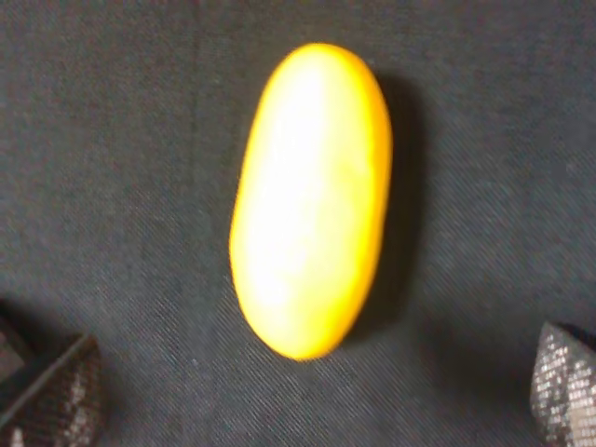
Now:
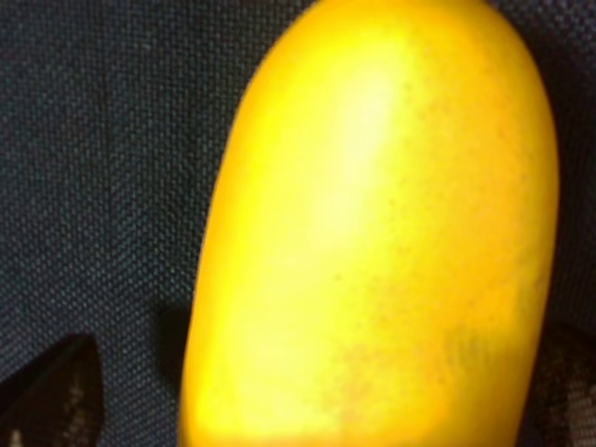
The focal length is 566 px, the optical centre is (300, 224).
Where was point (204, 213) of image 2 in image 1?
[238, 163]
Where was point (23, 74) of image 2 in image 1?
[151, 91]
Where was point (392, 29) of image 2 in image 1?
[320, 56]
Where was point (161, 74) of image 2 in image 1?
[221, 92]
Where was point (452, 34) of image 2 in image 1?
[341, 58]
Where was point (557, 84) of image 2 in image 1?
[409, 98]
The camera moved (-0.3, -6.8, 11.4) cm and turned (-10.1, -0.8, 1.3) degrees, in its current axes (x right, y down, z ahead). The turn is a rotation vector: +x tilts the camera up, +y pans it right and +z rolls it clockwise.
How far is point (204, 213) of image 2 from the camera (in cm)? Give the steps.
Same point in image 1: (238, 163)
Lens distortion: small
Corrected for the turn = (238, 163) rotated by (10.1, 0.8, -1.3) degrees = (241, 61)
Parallax in y = 61 - 213 = -152 px
Pixels from centre = 61 - 224 = -163 px
Depth = (focal length × move down - pixels from centre × move ahead) / parallax = (566 × (-6.8) - (-163) × 11.4) / (-152) = (-3848.8 - (-1858.2)) / (-152) = -1990.6 / (-152) = 13.1 cm
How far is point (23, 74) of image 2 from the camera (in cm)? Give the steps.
Same point in image 1: (151, 91)
Lens distortion: small
Corrected for the turn = (151, 91) rotated by (10.1, 0.8, -1.3) degrees = (147, -16)
Parallax in x = 147 - 23 = 124 px
Pixels from centre = 147 - 300 = -153 px
Depth = (focal length × move right - pixels from centre × move ahead) / parallax = (566 × (-0.3) - (-153) × 11.4) / 124 = (-169.8 - (-1744.2)) / 124 = 1574.4 / 124 = 12.7 cm
